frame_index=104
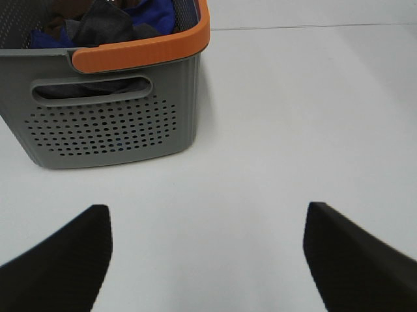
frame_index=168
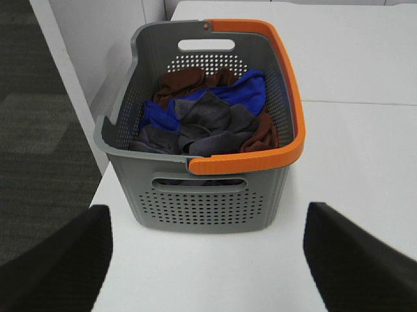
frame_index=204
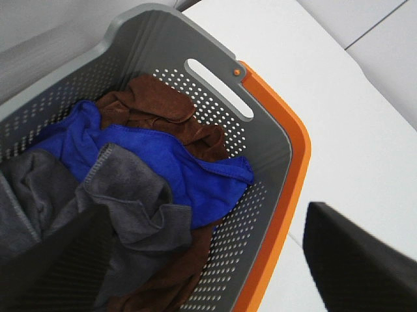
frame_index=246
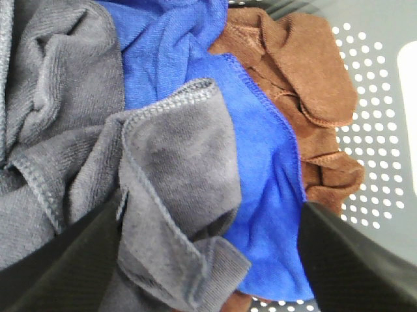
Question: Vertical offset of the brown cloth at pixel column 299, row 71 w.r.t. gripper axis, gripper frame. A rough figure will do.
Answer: 0.03 m up

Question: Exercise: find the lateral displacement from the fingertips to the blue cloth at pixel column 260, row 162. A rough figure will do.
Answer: 0.05 m right

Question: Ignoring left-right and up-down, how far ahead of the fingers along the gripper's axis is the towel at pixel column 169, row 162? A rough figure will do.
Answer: 0.06 m

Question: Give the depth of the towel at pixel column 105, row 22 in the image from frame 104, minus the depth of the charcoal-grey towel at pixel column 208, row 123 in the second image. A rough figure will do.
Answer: -0.08 m

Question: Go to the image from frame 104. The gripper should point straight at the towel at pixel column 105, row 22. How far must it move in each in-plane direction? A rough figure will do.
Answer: 0.13 m left / 0.07 m up

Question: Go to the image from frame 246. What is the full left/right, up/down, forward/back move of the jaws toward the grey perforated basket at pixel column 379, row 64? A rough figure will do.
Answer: 0.13 m right / 0.04 m up / 0.14 m forward

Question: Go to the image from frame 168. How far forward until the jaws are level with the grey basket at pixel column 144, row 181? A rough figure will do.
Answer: 0.26 m

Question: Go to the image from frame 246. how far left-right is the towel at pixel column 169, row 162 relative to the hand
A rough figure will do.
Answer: 0.02 m left

